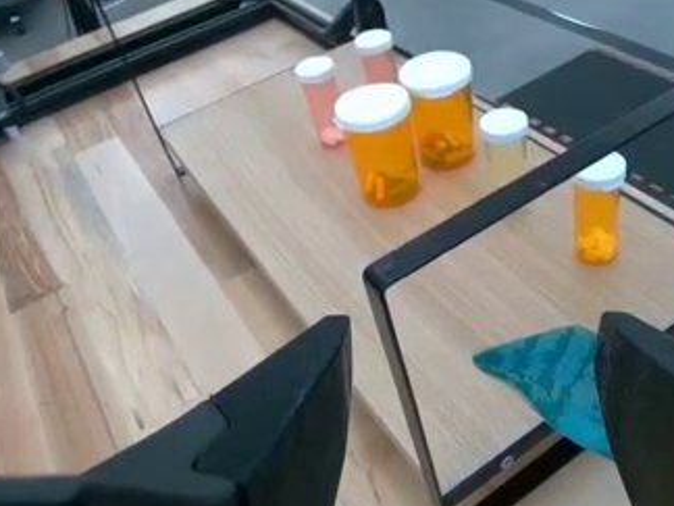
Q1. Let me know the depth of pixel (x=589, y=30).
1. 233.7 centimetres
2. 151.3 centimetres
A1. 1. 233.7 centimetres

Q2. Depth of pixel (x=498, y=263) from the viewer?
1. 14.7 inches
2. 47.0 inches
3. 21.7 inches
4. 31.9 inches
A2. 1. 14.7 inches

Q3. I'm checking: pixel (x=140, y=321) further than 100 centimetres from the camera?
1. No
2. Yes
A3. 1. No

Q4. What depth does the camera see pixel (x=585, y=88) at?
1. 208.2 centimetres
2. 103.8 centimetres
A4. 1. 208.2 centimetres

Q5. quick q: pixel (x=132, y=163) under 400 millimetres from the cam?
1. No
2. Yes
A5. 1. No

